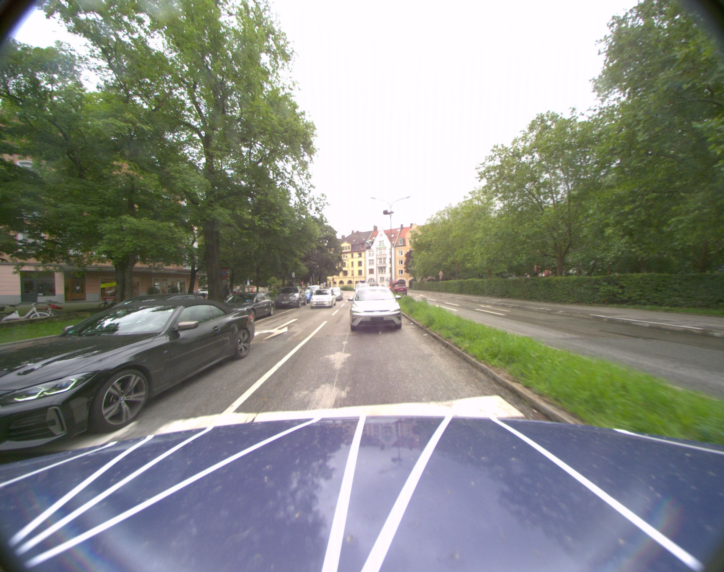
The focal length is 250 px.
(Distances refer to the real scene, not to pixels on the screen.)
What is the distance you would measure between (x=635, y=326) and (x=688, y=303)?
5367mm

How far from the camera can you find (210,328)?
15.8ft

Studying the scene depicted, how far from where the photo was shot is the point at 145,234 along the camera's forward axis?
12163 mm

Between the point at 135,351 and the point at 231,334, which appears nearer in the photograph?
the point at 135,351

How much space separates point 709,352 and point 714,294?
831 centimetres

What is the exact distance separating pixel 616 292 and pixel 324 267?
4817cm

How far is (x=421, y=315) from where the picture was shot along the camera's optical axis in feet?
36.1

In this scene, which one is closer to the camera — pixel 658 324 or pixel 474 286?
pixel 658 324

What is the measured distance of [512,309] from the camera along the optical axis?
56.2ft

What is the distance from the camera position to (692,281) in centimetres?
1140

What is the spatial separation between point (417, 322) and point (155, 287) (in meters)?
32.3

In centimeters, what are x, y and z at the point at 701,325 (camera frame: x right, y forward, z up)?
(1218, 916, -131)

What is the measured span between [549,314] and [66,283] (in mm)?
44377

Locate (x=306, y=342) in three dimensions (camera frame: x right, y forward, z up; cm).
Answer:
(-175, 778, -164)

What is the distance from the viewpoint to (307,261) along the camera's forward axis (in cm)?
5060

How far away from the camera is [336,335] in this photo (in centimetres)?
884

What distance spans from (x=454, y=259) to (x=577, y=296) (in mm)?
30708

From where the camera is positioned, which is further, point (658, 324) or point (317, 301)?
point (317, 301)

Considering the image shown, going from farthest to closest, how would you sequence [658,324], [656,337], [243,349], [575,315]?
[575,315] > [658,324] > [656,337] > [243,349]

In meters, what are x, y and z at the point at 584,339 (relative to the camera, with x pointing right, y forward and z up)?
(6.78, 7.80, -1.55)

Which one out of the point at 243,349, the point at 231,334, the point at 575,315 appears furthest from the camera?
the point at 575,315

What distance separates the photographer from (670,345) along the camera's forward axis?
6.83m

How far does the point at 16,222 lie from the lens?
44.6 feet
